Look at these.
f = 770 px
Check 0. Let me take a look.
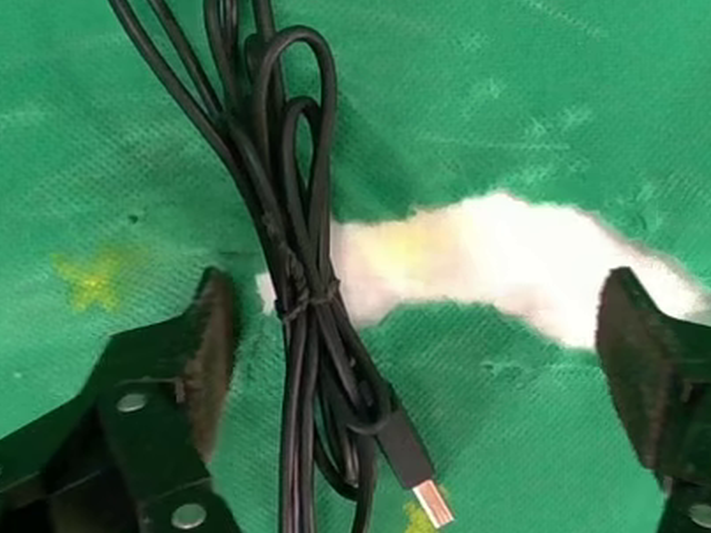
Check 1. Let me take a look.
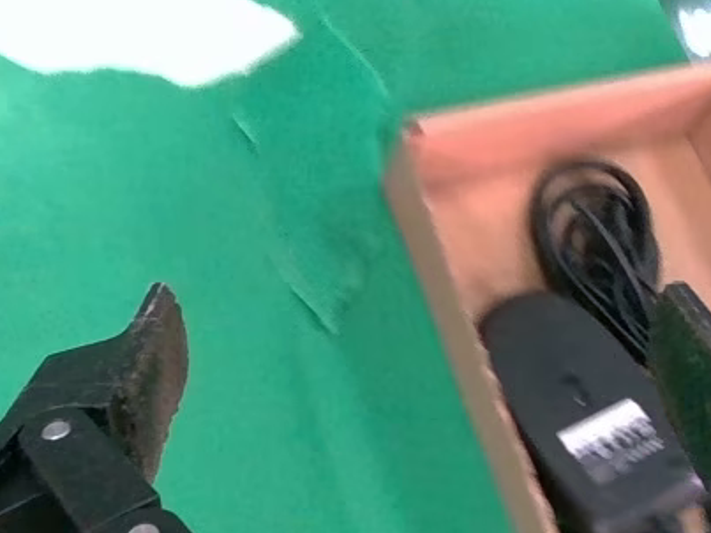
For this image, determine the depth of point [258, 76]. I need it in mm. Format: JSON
{"estimate_mm": 380}
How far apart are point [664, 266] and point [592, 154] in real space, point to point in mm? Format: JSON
{"estimate_mm": 66}
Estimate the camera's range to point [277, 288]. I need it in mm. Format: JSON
{"estimate_mm": 334}
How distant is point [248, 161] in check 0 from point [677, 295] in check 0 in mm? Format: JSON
{"estimate_mm": 100}
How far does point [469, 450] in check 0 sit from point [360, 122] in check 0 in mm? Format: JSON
{"estimate_mm": 77}
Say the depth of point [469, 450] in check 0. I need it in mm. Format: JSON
{"estimate_mm": 174}
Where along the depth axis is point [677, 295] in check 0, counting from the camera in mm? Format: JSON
{"estimate_mm": 173}
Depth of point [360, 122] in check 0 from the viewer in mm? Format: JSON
{"estimate_mm": 161}
